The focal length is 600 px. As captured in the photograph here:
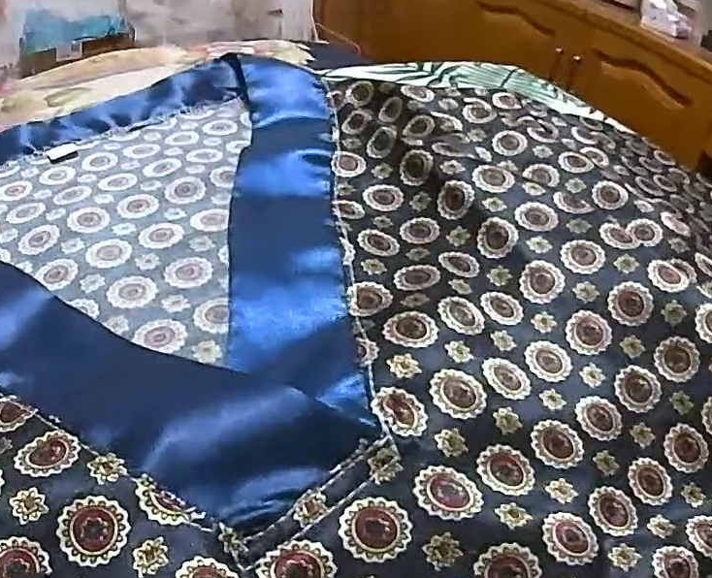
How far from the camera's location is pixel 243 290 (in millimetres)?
181

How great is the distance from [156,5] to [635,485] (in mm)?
1976

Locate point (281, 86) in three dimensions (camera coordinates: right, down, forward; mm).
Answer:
(-33, -103, 290)

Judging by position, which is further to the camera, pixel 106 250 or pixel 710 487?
pixel 106 250

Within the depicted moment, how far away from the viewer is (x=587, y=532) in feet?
0.42

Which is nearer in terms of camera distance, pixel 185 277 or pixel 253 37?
pixel 185 277

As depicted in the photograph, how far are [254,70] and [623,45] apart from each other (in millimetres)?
1186

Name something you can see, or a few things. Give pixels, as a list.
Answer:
- shiny plain blue V-neck band (112, 353)

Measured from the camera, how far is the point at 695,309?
0.630 ft

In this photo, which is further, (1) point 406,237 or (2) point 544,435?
(1) point 406,237

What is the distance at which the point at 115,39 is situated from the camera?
1515 millimetres

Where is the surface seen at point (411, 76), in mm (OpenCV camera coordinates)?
(39, -136, 365)

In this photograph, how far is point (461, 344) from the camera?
172 mm

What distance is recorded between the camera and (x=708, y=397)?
165mm

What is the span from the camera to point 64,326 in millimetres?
159

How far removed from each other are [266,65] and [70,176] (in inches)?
4.78

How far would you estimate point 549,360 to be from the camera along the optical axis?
0.17 meters

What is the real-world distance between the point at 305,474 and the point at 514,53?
152.3cm
